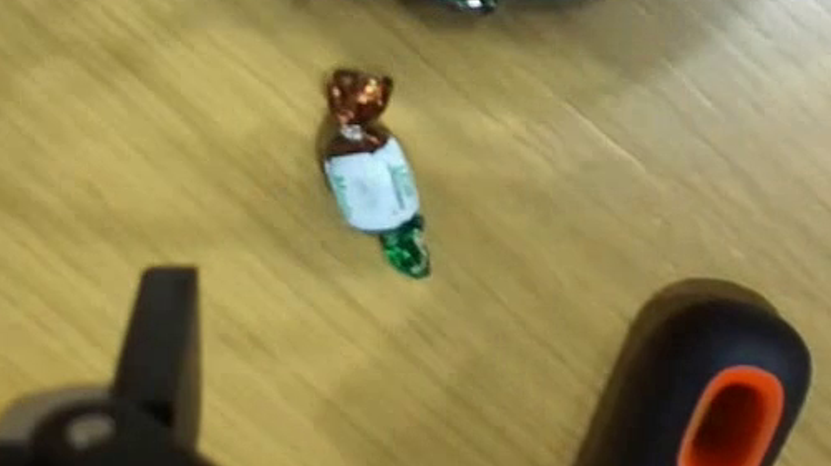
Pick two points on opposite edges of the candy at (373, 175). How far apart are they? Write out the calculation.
Real span ~ 2.0 cm
Edge pixels: (330, 185), (409, 167)
Span in pixels = sqrt((409 - 330)**2 + (185 - 167)**2) = 81 px
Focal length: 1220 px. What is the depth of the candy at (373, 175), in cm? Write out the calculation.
Depth = focal length * real span / span in pixels = 1220 * 2.0 / 81 = 30.1 cm
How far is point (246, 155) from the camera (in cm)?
30.9
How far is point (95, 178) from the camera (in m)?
0.316
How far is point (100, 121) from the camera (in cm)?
30.9
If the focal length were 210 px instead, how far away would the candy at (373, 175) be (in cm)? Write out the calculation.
Depth = focal length * real span / span in pixels = 210 * 2.0 / 81 = 5.2 cm
